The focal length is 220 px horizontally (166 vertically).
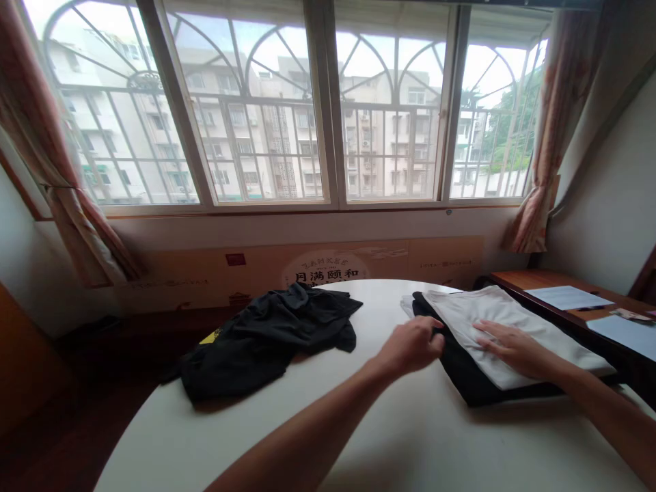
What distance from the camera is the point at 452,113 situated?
1.20 meters

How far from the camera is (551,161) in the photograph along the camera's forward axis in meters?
1.15

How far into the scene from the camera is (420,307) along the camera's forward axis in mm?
528

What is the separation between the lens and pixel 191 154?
127.2cm

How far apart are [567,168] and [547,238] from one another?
24.73 inches

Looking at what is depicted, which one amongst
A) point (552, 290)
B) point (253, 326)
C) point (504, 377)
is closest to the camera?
point (504, 377)

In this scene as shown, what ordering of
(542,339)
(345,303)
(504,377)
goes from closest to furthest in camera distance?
(504,377)
(542,339)
(345,303)

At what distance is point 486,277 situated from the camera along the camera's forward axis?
4.358ft

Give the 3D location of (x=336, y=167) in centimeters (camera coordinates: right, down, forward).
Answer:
(6.0, -62.0, 131.1)

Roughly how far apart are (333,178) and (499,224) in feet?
4.26

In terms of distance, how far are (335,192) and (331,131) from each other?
0.43m

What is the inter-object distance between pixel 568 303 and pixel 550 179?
1053 millimetres

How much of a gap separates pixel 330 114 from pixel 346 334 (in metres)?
1.40

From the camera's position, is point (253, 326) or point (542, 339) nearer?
point (542, 339)

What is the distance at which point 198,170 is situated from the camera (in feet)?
4.29

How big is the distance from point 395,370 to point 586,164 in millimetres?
1934

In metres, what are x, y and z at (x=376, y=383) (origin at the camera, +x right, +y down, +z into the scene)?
(0.063, 0.238, 0.275)

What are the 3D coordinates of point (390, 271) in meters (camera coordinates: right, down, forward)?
(0.467, 0.249, 1.542)

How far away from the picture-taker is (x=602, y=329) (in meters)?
0.68

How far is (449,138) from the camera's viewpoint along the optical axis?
1.25 meters

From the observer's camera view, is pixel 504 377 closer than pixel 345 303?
Yes

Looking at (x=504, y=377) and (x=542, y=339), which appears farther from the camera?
(x=542, y=339)

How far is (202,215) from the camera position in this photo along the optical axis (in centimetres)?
141.7
